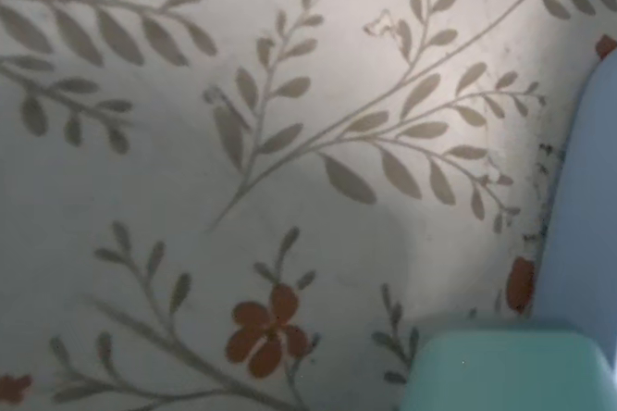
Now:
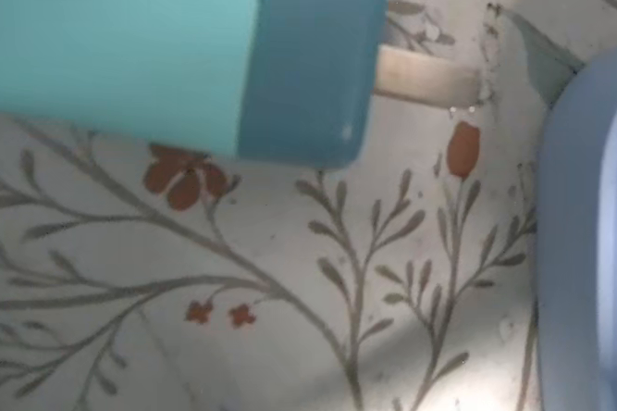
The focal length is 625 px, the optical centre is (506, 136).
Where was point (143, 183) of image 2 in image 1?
[225, 354]
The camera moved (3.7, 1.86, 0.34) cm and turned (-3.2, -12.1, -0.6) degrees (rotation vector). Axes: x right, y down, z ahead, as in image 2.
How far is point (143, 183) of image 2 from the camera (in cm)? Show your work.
Match in image 1: (225, 354)
Lens distortion: small, but non-square pixels can throw off triangulation
Depth ≈ 10.3 cm
